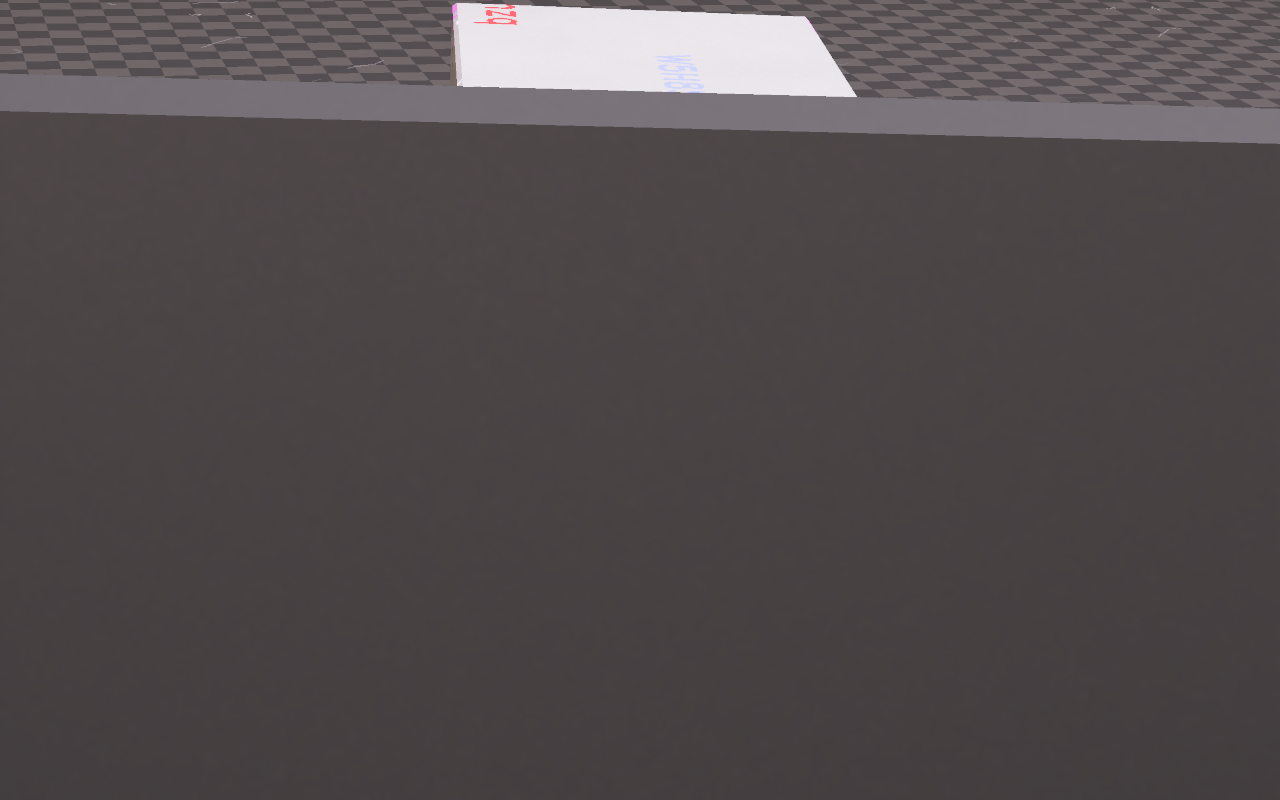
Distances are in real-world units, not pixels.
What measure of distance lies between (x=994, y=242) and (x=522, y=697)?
53 mm

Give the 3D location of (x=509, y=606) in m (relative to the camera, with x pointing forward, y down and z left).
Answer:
(0.205, 0.017, 0.011)

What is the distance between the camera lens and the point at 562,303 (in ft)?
0.643

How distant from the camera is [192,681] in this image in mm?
204

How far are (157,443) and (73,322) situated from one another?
0.46 inches

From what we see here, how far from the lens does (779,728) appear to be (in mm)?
212

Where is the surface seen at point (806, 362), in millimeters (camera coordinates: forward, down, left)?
(200, -3, -13)

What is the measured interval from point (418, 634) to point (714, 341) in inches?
1.34

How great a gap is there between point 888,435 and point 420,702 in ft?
0.144

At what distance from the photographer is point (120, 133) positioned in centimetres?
18.7

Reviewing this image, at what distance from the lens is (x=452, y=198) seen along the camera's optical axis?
19.2 cm

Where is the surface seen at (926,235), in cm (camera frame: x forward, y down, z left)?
(19.7, -1.3, -2.2)

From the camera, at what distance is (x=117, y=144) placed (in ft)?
0.614

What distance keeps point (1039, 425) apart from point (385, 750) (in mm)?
60

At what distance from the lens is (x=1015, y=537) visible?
208 millimetres

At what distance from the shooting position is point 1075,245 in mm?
199

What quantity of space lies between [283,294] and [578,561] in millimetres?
33

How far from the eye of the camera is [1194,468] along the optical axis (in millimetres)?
208
